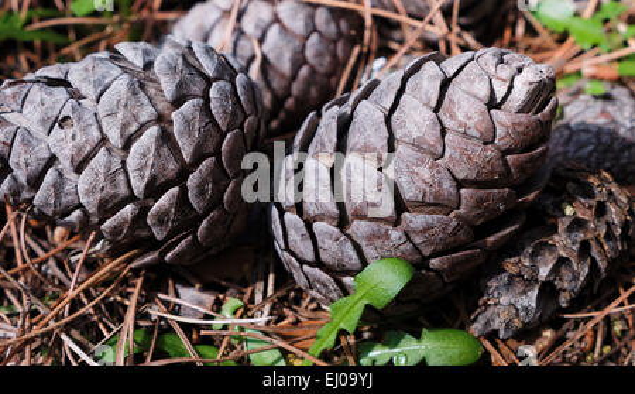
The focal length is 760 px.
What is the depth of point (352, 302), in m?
0.228
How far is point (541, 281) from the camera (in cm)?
23.9
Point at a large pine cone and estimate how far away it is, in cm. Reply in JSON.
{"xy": [432, 164], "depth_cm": 21.7}
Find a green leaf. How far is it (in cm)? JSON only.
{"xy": [424, 349], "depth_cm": 23.9}
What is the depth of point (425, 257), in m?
0.229
